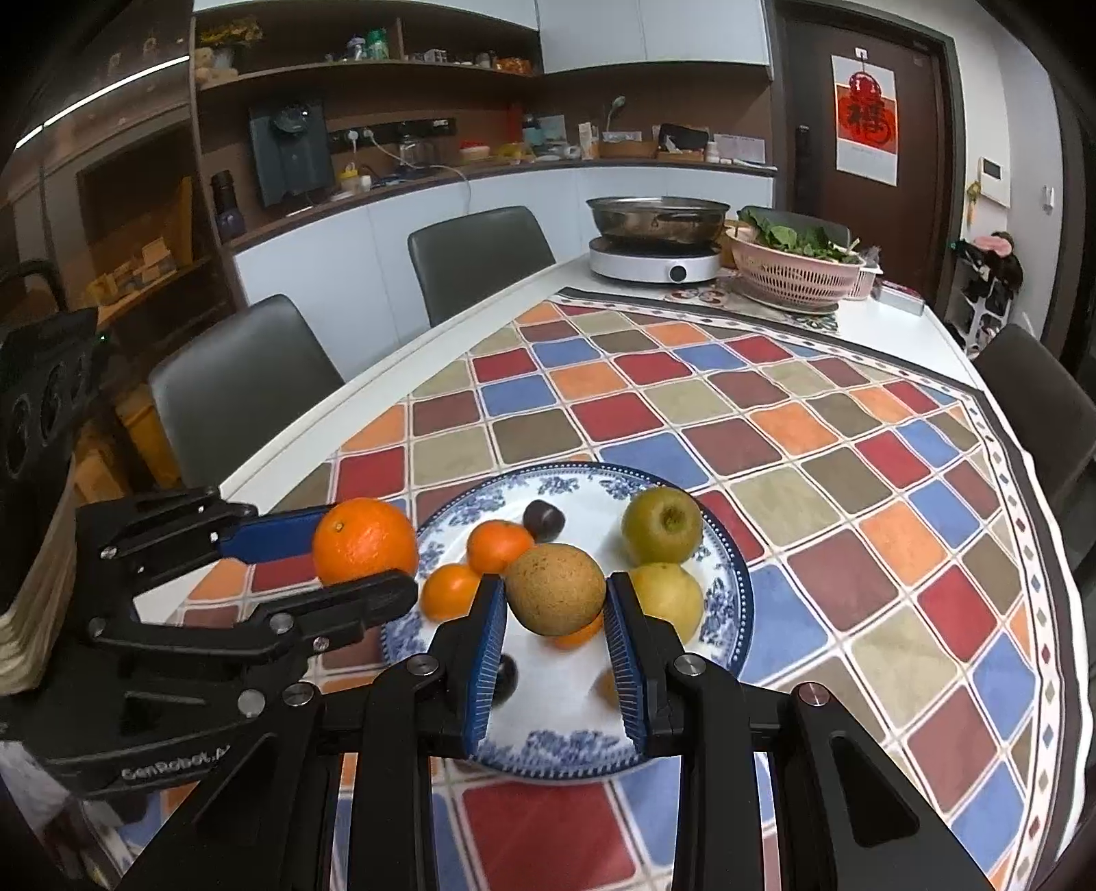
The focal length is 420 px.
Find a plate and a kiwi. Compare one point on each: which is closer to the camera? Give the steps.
Plate: at (553, 731), depth ~ 17.6 cm
Kiwi: at (553, 586), depth ~ 10.3 cm
Comparison: 10.3 < 17.6
Closer: kiwi
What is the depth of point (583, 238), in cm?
176.1
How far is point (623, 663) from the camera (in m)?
0.084
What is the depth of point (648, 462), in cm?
32.8
